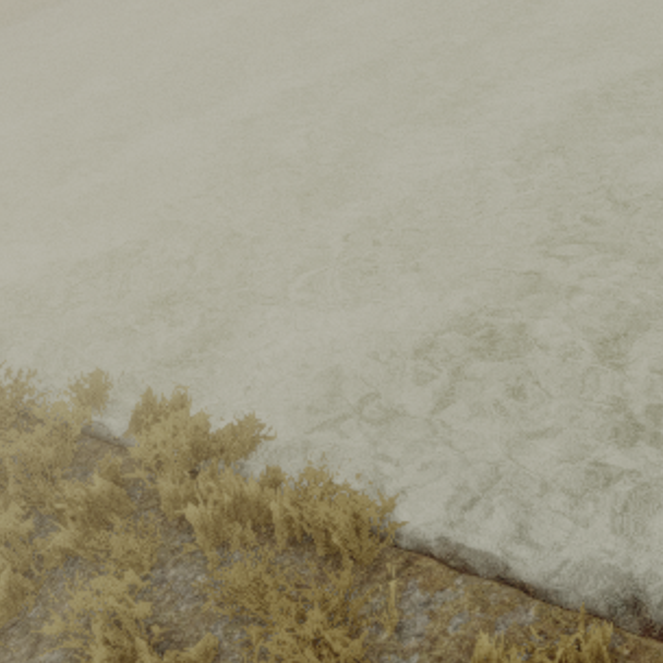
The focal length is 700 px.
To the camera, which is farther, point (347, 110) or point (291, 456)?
point (347, 110)

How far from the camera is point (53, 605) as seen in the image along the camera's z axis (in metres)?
4.73

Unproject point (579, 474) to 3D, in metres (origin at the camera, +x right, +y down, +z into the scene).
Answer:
(1.69, 0.97, 4.51)

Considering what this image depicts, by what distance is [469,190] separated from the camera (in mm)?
7957

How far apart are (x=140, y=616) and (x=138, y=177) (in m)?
8.90

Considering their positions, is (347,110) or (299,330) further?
(347,110)

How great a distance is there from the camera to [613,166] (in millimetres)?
7294

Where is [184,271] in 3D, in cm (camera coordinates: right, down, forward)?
(-166, -71, 885)

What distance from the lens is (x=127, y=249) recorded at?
984 centimetres

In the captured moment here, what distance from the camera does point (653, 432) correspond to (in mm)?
4533

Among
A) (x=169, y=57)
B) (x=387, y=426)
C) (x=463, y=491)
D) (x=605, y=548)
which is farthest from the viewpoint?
(x=169, y=57)

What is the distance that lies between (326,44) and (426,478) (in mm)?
11434

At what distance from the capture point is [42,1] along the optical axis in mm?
26075

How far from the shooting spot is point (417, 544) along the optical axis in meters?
4.29

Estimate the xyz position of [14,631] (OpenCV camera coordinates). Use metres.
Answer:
(-1.86, 1.82, 4.69)

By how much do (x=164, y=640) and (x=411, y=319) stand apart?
3.42m

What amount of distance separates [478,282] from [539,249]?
712 mm

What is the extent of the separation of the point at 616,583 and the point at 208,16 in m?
18.3

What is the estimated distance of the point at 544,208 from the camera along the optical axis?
7.16 metres

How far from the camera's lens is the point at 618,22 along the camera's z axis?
34.1 ft

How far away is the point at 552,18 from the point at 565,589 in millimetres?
10574

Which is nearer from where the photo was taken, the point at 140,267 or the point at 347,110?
the point at 140,267

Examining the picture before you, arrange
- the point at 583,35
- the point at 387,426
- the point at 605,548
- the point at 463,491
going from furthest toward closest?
the point at 583,35
the point at 387,426
the point at 463,491
the point at 605,548
